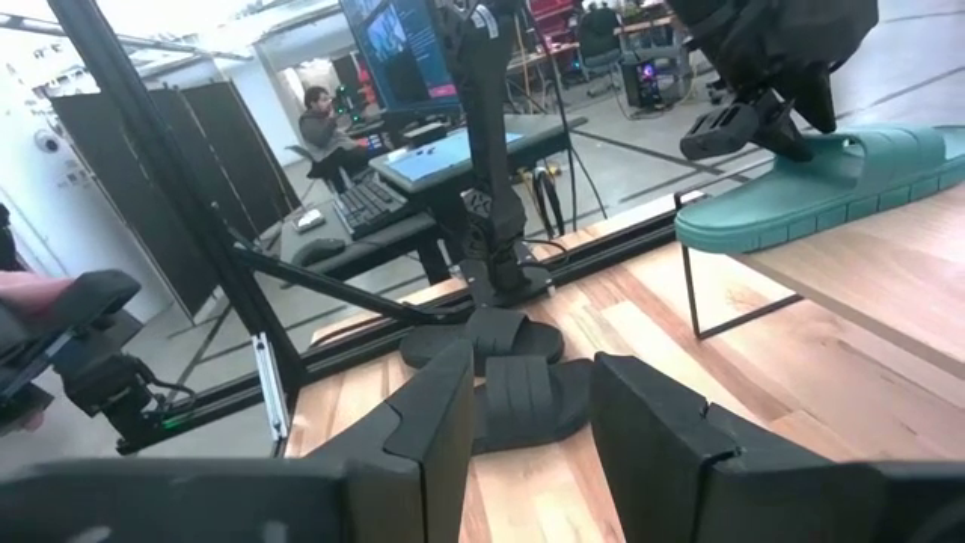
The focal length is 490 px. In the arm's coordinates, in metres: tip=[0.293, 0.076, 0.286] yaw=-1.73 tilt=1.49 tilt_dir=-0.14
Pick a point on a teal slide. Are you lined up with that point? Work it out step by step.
Teal slide: at (879, 166)
Going straight down, the gripper lands: below the image
Offset right in the image ≈ 0.288 m
Offset up in the image ≈ 0.300 m
Image right, in the arm's axes = (cos(yaw), sin(yaw)) = (cos(-1.73), sin(-1.73)) = (-0.159, -0.987)
Image up, in the arm's axes = (-sin(yaw), cos(yaw)) = (0.987, -0.159)
Move = offset right · image right + offset up · image up = 0.288 · (-0.159, -0.987) + 0.300 · (0.987, -0.159) = (0.250, -0.332) m
Target = tip + move = (0.293, 0.076) + (0.250, -0.332) = (0.543, -0.256) m
Length of the move = √(0.250² + (-0.332)²) = 0.416 m
Lined up (within 0.02 m)? 0.416 ≥ 0.02, so no
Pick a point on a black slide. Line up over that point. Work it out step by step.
Black slide: at (531, 400)
Going straight down, the gripper lands: below the image
Offset right in the image ≈ -0.040 m
Offset up in the image ≈ 0.305 m
Image right, in the arm's axes = (cos(yaw), sin(yaw)) = (cos(-1.73), sin(-1.73)) = (-0.159, -0.987)
Image up, in the arm's axes = (-sin(yaw), cos(yaw)) = (0.987, -0.159)
Move = offset right · image right + offset up · image up = -0.040 · (-0.159, -0.987) + 0.305 · (0.987, -0.159) = (0.307, -0.009) m
Target = tip + move = (0.293, 0.076) + (0.307, -0.009) = (0.600, 0.067) m
Length of the move = √(0.307² + (-0.009)²) = 0.307 m
Lined up to begin with (within 0.02 m)? 0.307 ≥ 0.02, so no
